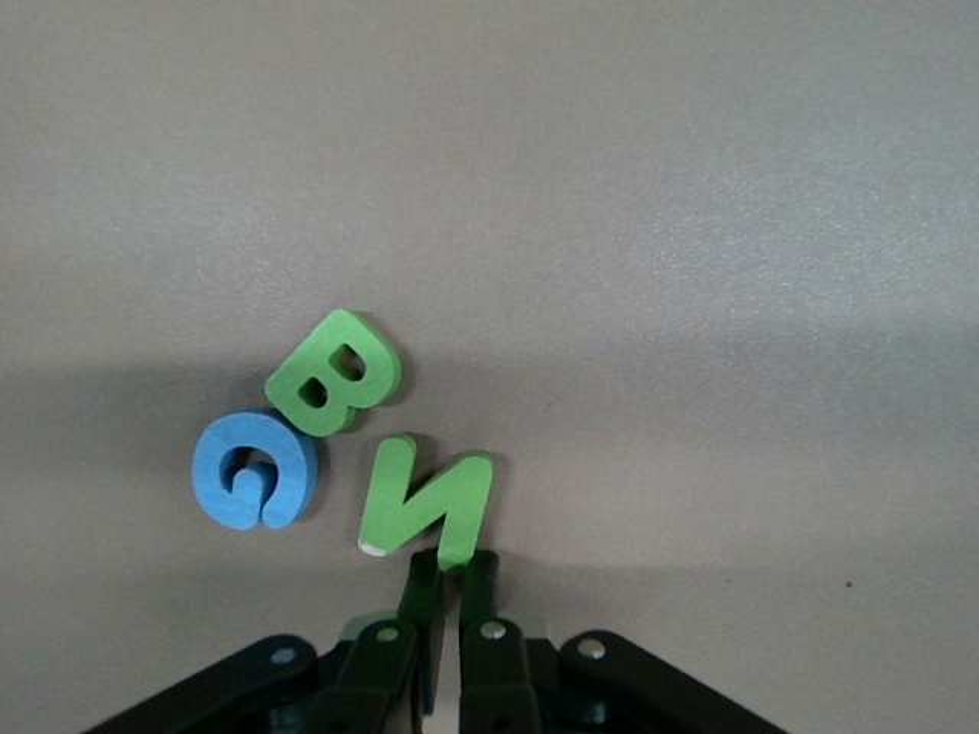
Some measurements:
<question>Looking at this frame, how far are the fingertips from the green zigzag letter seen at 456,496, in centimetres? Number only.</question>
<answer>3.1</answer>
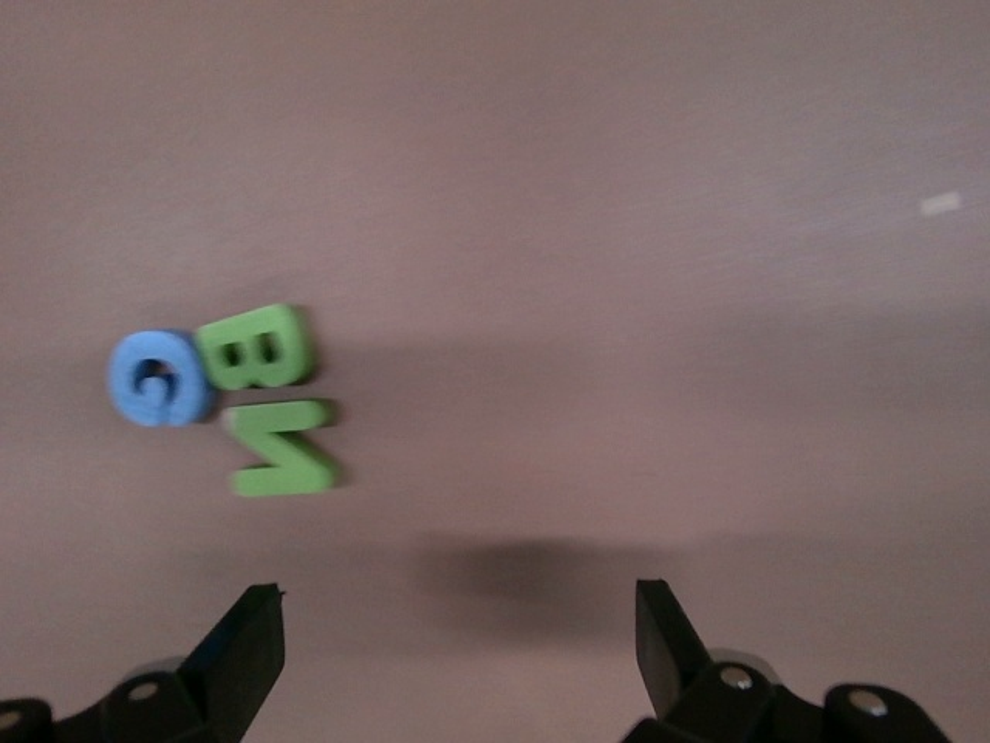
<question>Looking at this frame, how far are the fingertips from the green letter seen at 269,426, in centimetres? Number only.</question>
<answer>7.6</answer>
